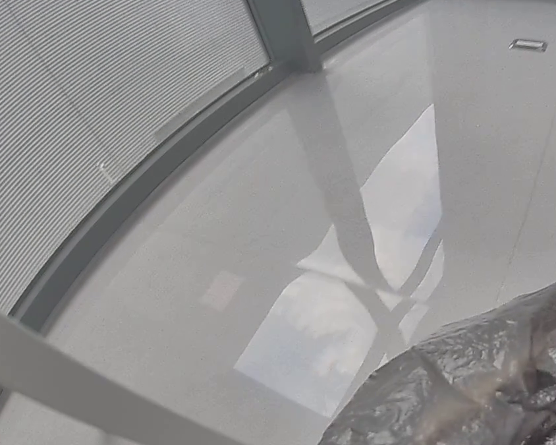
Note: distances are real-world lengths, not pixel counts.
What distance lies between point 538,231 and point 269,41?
112.0 cm

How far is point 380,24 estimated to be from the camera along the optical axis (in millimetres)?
1560

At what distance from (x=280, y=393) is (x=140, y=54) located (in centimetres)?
97.1

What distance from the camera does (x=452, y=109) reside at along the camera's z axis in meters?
0.730

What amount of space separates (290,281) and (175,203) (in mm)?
472

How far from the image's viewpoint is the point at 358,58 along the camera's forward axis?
1.213 meters

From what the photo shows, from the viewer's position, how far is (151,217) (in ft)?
2.916

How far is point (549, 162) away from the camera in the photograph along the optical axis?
496 mm

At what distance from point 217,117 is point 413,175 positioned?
27.05 inches

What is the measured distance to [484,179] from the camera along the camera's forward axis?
524 mm

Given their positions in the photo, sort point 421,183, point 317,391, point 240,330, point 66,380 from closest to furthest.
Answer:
1. point 66,380
2. point 317,391
3. point 240,330
4. point 421,183

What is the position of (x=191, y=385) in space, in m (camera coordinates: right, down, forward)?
(-0.135, 0.224, 0.461)

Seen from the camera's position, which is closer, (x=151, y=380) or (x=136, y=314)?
(x=151, y=380)

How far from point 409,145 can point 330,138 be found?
199 mm

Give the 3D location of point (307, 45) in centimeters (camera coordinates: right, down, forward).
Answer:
(7.7, -61.4, 118.3)

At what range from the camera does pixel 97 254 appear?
87.2 centimetres

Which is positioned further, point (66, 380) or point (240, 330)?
point (240, 330)

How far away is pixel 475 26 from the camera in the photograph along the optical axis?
1203 millimetres

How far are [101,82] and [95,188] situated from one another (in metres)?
0.272

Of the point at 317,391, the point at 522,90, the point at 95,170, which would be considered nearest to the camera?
the point at 317,391

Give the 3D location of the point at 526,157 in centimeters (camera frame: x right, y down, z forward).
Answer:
(43.1, -14.4, 52.5)

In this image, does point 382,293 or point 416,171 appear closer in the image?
point 382,293

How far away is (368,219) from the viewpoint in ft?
1.823
